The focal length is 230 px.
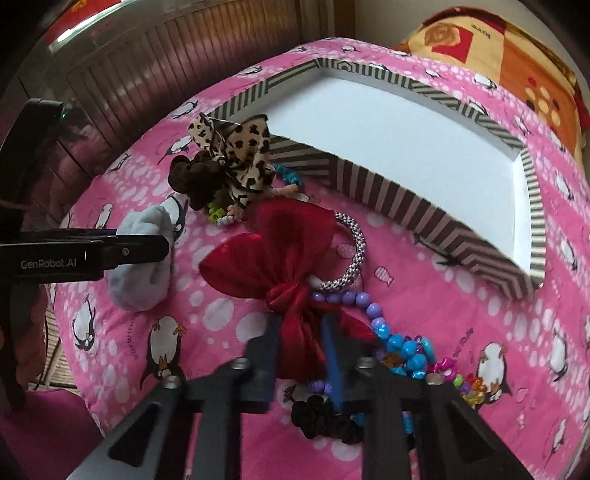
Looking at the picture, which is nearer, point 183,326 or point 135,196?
point 183,326

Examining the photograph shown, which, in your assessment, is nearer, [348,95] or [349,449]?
[349,449]

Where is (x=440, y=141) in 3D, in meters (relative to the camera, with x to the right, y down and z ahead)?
(0.163, -0.136, 0.193)

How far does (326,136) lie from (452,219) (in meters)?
0.148

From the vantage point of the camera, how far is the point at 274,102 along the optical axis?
23.7cm

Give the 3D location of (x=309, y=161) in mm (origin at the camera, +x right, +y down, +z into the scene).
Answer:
(9, -75, 157)

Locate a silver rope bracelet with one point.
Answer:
(358, 256)

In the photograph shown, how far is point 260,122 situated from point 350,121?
0.148 meters

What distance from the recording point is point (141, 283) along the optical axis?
12.4 centimetres

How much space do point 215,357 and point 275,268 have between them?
0.233 feet

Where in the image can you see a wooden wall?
[166, 55]

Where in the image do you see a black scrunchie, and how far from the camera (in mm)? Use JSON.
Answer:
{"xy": [325, 421], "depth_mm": 100}

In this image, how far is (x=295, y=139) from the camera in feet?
0.666

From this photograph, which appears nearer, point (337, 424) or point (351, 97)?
point (337, 424)

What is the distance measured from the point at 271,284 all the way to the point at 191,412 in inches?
3.01

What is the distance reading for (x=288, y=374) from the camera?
0.111 metres

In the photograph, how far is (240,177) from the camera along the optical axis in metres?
0.148

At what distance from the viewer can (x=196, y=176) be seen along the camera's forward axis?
0.472 feet

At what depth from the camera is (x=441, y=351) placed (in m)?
0.118

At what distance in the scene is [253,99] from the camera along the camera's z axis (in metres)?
0.217

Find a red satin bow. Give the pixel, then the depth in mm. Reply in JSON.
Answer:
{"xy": [273, 266], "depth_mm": 120}

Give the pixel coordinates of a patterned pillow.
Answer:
(516,52)
